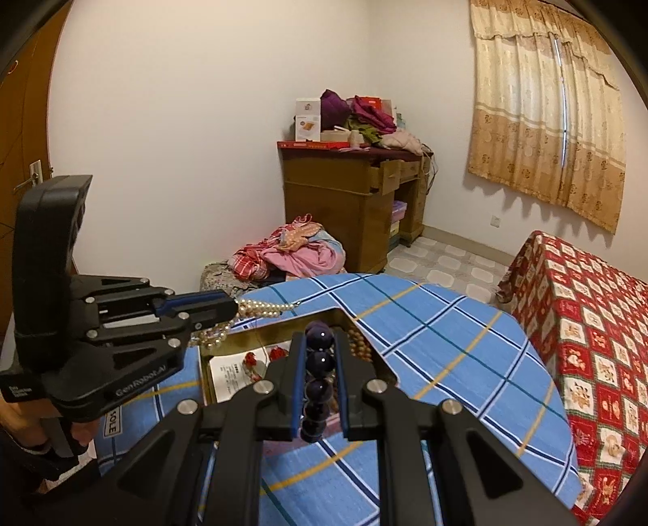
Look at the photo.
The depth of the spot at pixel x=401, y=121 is 172.3cm.
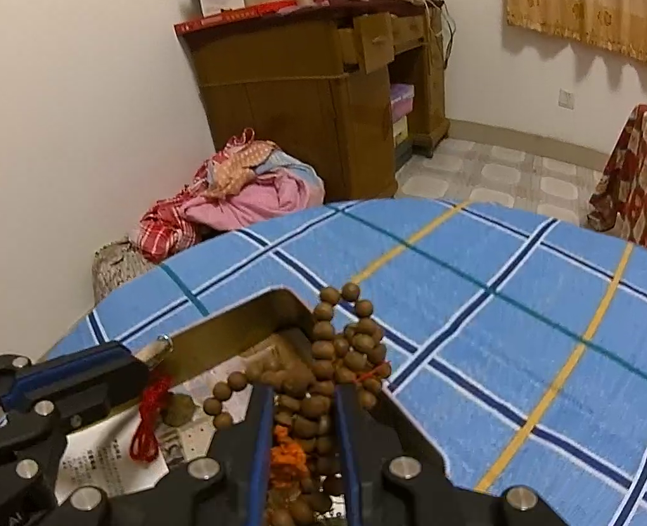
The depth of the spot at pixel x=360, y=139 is 119.0cm.
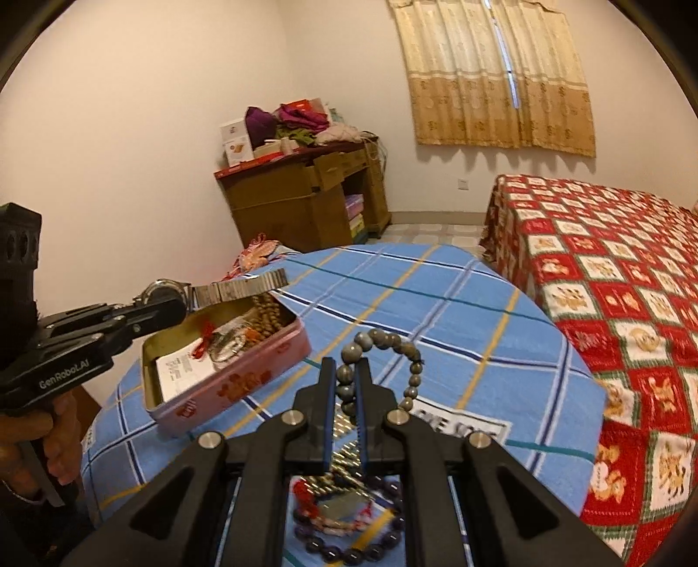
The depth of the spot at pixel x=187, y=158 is 110.4cm.
